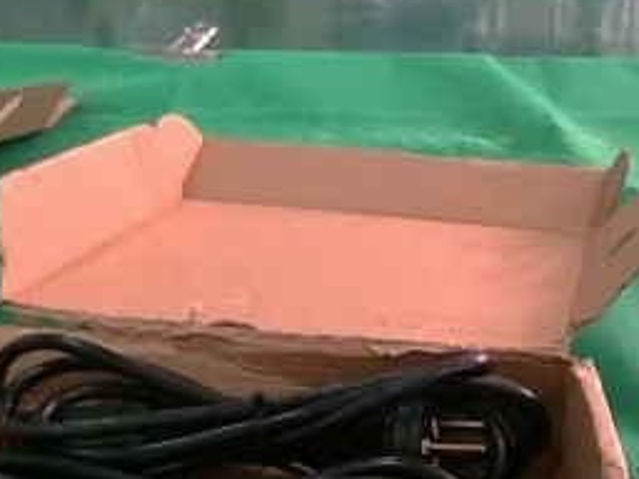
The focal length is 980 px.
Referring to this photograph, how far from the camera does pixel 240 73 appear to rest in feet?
2.26

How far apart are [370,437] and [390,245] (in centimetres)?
16.2

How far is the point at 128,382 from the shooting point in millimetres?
356

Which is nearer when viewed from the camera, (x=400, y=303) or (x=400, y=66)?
(x=400, y=303)

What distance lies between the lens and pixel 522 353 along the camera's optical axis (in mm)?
323

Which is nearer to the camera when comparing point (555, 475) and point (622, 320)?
point (555, 475)

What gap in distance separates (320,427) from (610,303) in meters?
0.11

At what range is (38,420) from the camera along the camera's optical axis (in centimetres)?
34.1

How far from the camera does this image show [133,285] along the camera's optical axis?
42.1 centimetres

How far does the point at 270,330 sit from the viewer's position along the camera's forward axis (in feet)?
1.18

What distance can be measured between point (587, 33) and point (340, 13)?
2.213 ft

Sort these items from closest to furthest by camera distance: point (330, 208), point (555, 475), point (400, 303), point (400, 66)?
point (555, 475), point (400, 303), point (330, 208), point (400, 66)

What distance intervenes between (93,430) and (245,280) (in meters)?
0.12

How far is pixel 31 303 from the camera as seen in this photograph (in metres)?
0.40

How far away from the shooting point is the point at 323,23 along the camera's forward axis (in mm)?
2673

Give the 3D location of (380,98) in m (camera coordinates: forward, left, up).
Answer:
(0.636, -0.040, 0.090)

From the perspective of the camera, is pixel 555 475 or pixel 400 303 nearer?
pixel 555 475

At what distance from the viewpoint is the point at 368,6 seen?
276.4 cm

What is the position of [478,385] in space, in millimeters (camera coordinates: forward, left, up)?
(310, -51, -47)

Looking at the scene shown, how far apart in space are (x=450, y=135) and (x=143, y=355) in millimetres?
274

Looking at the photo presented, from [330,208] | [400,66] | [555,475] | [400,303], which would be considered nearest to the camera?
[555,475]

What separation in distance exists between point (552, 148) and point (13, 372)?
12.80 inches

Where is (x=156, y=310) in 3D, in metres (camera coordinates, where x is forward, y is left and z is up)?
(0.395, 0.064, -0.029)
